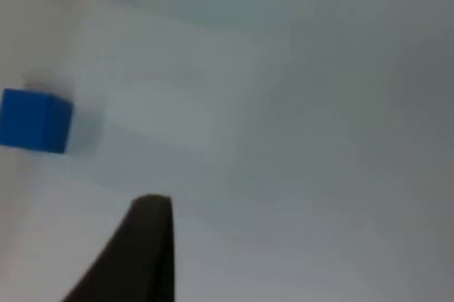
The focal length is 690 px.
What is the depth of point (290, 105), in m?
0.364
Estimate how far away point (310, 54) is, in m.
0.370
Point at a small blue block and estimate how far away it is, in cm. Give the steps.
Pixel: (35, 118)
Endpoints: (29, 149), (38, 91)
Apparent size = √((38 - 29)² + (149 - 91)²) = 59 px
True size ≈ 3.0 cm
Distance = focal length · true size / apparent size = 690 · 3.0 / 59 = 35.1 cm
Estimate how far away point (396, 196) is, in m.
0.342
